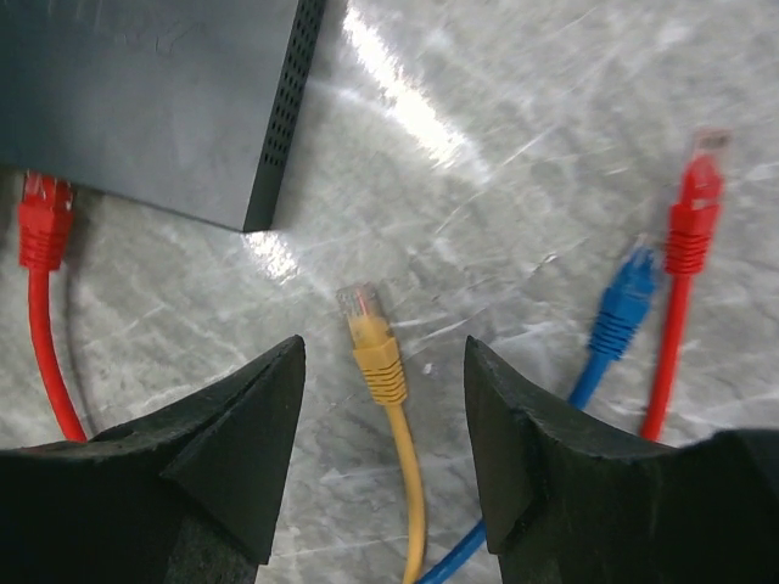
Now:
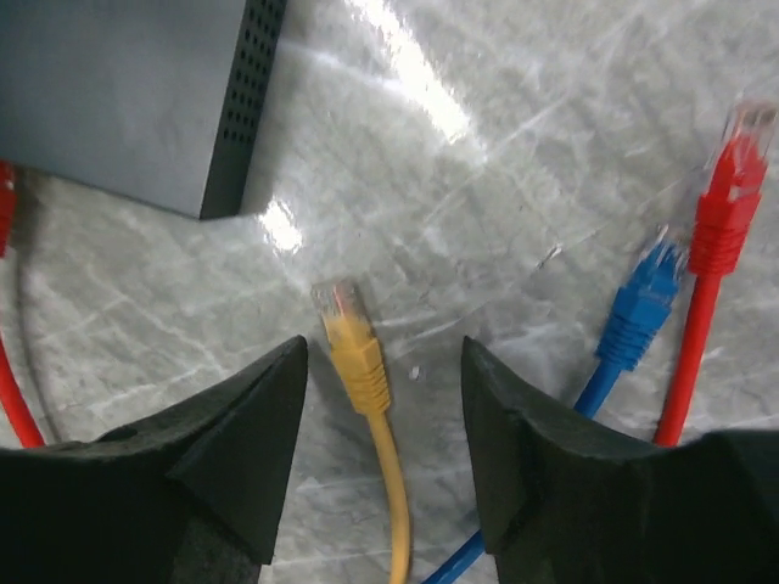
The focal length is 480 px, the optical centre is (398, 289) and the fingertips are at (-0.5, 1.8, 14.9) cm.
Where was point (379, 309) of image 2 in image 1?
[395, 311]
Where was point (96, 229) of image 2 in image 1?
[141, 244]
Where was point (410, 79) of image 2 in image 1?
[421, 111]
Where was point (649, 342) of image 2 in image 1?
[633, 335]
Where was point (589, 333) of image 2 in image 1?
[582, 330]
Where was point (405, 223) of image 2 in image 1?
[418, 235]
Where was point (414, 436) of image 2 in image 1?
[428, 426]
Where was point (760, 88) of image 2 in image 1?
[715, 117]
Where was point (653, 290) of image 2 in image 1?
[634, 289]
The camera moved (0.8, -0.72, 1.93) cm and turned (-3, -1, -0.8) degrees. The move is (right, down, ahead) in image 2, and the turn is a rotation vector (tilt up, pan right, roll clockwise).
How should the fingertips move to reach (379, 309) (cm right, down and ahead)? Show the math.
Same point in image 1: (395, 311)
Lens distortion: small
Without the rotation = (395, 311) rotated by (3, 1, 0.8) degrees = (403, 286)
Parallax in x = 403 − 379 = 24 px
Pixels from centre = 403 − 398 = 5 px
Depth = (focal length × move right − pixels from centre × move ahead) ÷ parallax = (480 × 0.8 − 5 × 1.93) ÷ 24 = (384 − 9.65) ÷ 24 = 374.35 ÷ 24 = 15.6 cm
Right of the camera = (x − centre x) × depth ÷ focal length = (379 − 398) × 15.6 ÷ 480 = -0.6 cm
Down from the camera = (y − centre y) × depth ÷ focal length = (309 − 289) × 15.6 ÷ 480 = 0.7 cm
From the fingertips = (right, down, depth) − fingertips = (-0.6, 0.7, 15.6) − (-0.5, 1.8, 14.9) = (-0.1, -1.1, 0.7) cm
Between the fingers? maybe
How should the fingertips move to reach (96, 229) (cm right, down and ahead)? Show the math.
Same point in image 1: (141, 244)
Lens distortion: small
Without the rotation = (141, 244) rotated by (3, 1, 0.8) degrees = (151, 216)
Parallax in x = 151 − 96 = 55 px
Pixels from centre = 151 − 398 = -247 px
Depth = (focal length × move right − pixels from centre × move ahead) ÷ parallax = (480 × 0.8 − (-247) × 1.93) ÷ 55 = (384 − (-476.71)) ÷ 55 = 860.71 ÷ 55 = 15.6 cm
Right of the camera = (x − centre x) × depth ÷ focal length = (96 − 398) × 15.6 ÷ 480 = -9.8 cm
Down from the camera = (y − centre y) × depth ÷ focal length = (229 − 289) × 15.6 ÷ 480 = -1.9 cm
From the fingertips = (right, down, depth) − fingertips = (-9.8, -1.9, 15.6) − (-0.5, 1.8, 14.9) = (-9.3, -3.7, 0.7) cm
Between the fingers? no
